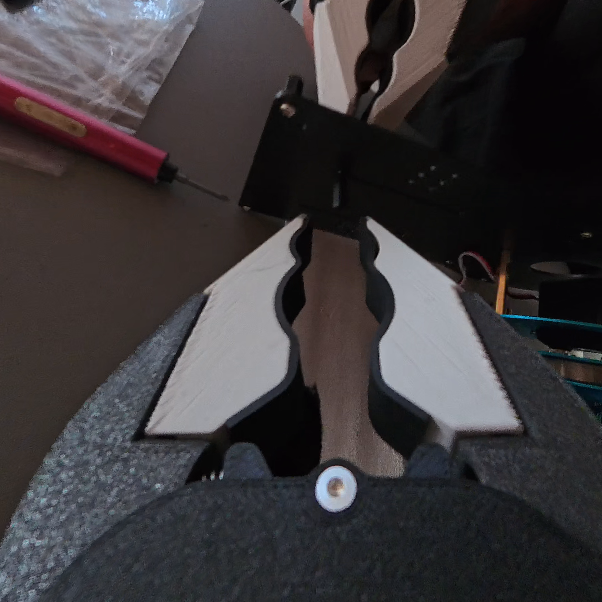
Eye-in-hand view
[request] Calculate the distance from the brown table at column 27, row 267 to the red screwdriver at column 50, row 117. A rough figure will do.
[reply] 3 inches
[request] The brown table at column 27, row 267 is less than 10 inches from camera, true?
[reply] yes
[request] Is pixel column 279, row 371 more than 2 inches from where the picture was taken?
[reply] yes
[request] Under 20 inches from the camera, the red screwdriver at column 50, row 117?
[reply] yes
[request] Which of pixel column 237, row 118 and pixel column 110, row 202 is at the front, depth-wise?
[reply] pixel column 110, row 202
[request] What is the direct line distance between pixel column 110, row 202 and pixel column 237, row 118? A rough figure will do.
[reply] 4 inches
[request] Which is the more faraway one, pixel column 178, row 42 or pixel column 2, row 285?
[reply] pixel column 178, row 42
